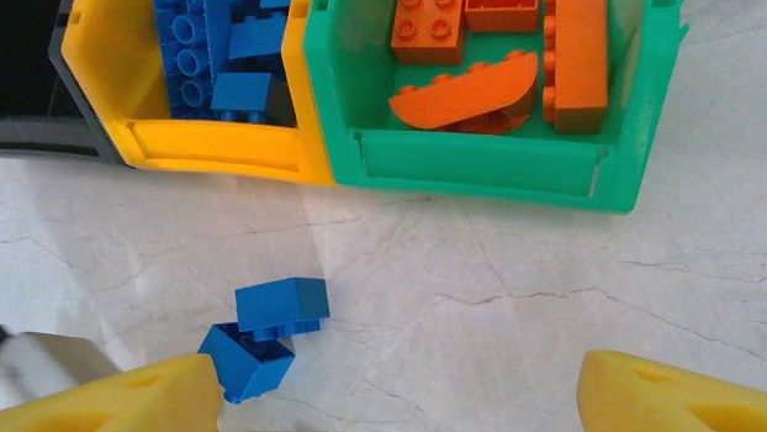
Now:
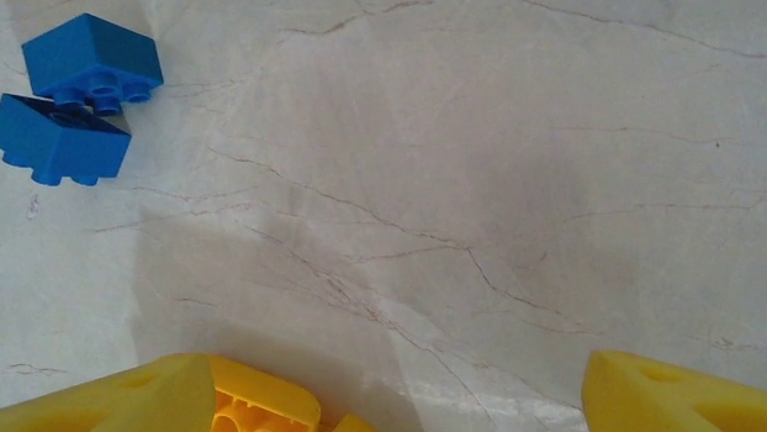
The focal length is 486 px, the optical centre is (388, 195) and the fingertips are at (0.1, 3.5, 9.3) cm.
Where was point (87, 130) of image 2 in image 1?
[274, 361]
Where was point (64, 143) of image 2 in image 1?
[258, 374]
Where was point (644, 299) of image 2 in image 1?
out of view
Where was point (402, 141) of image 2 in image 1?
[536, 406]
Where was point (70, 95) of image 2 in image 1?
[268, 334]
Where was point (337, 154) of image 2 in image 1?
[478, 406]
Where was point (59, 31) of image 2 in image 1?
[270, 285]
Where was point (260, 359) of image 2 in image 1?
out of view
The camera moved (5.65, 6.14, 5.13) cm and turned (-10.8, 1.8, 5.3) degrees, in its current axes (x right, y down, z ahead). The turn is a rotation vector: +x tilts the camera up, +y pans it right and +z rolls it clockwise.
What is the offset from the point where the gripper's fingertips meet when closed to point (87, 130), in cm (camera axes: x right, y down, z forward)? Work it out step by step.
In image 1: (274, 361)
Lens distortion: small
Without the rotation = (274, 361) rotated by (10.8, -1.8, -5.3) degrees = (275, 275)
Parallax in x = 275 - 87 = 188 px
Pixels from centre = 275 - 388 = -113 px
Depth = (focal length × move right - pixels from centre × move ahead) / parallax = (486 × 5.65 - (-113) × 5.13) / 188 = (2745.9 - (-579.69)) / 188 = 3325.59 / 188 = 17.7 cm
Right of the camera = (x - centre x) × depth / focal length = (87 - 388) × 17.7 / 486 = -11.0 cm
Down from the camera = (y - centre y) × depth / focal length = (130 - 195) × 17.7 / 486 = -2.4 cm
Offset = (right, down, depth) - fingertips = (-11.0, -2.4, 17.7) - (0.1, 3.5, 9.3) = (-11.1, -5.9, 8.4) cm
Between the fingers? no
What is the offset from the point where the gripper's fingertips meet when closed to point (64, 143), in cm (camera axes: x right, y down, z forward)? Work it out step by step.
In image 1: (258, 374)
Lens distortion: small
Without the rotation = (258, 374) rotated by (10.8, -1.8, -5.3) degrees = (261, 288)
Parallax in x = 261 - 64 = 197 px
Pixels from centre = 261 - 388 = -127 px
Depth = (focal length × move right - pixels from centre × move ahead) / parallax = (486 × 5.65 - (-127) × 5.13) / 197 = (2745.9 - (-651.51)) / 197 = 3397.41 / 197 = 17.2 cm
Right of the camera ≈ -11.6 cm
Down from the camera ≈ -1.9 cm
Offset = (right, down, depth) - fingertips = (-11.6, -1.9, 17.2) - (0.1, 3.5, 9.3) = (-11.7, -5.4, 7.9) cm
Between the fingers? no
